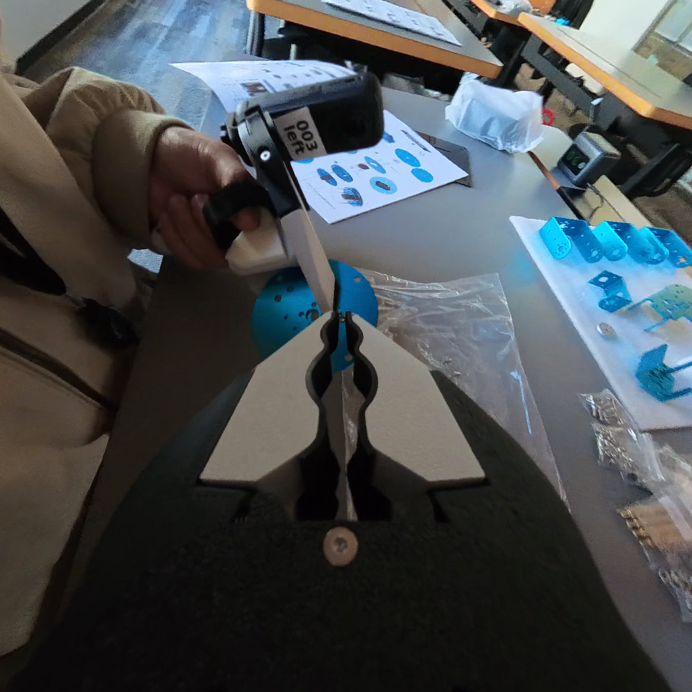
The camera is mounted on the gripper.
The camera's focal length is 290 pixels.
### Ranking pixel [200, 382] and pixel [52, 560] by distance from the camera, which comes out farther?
pixel [200, 382]

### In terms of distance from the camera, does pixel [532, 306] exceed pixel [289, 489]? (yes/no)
yes

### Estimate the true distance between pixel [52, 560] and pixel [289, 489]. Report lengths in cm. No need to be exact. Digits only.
17

